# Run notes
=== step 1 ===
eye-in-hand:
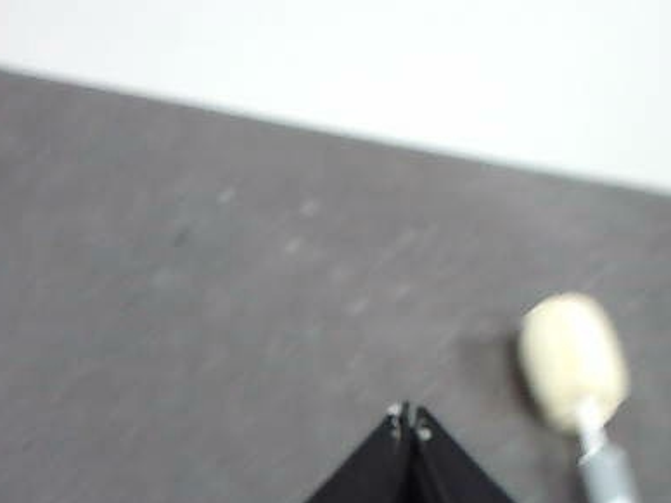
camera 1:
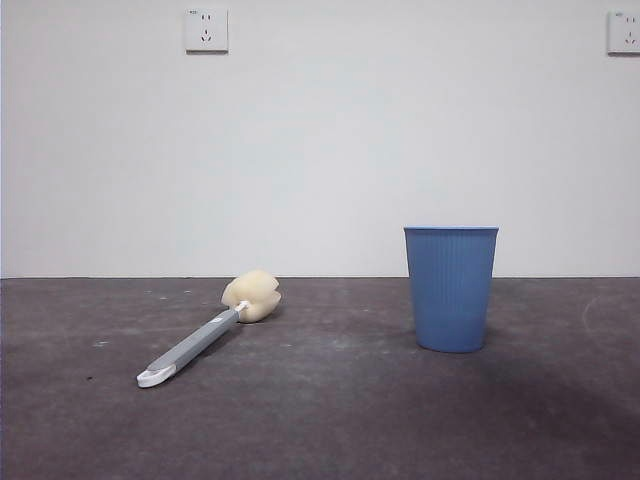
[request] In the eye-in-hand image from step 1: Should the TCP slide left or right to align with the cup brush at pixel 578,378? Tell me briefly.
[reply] Confirmed: right.
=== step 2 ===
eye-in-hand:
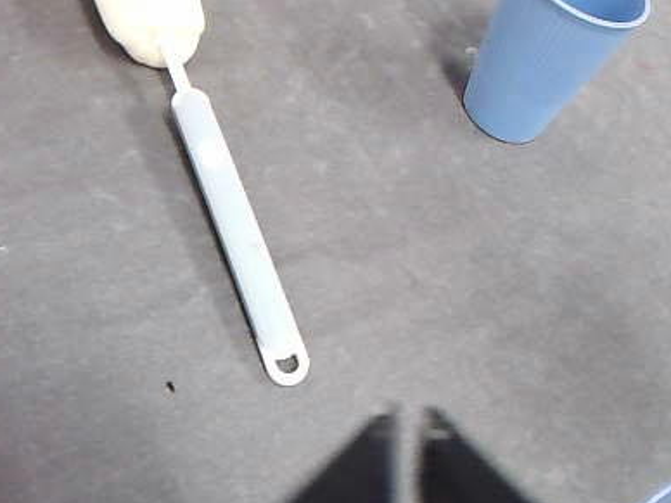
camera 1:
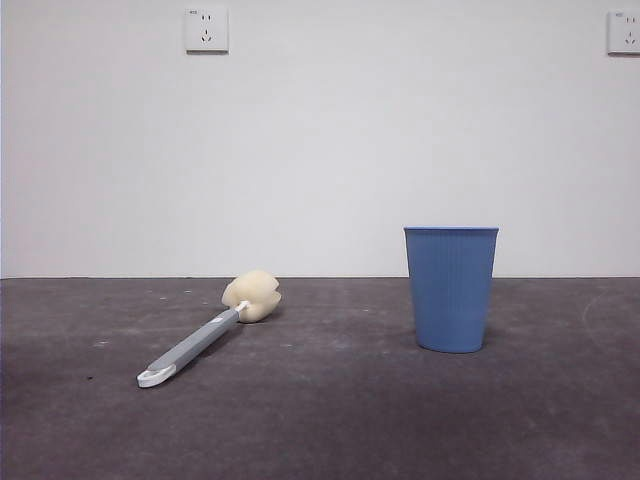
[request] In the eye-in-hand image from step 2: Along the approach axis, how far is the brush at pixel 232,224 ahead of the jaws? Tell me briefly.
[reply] 24.6 centimeters.
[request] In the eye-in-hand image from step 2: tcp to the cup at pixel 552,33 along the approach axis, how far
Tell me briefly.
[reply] Estimated 33.6 centimeters.
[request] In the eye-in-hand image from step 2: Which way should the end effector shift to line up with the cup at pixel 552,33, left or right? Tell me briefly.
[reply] My answer: right.
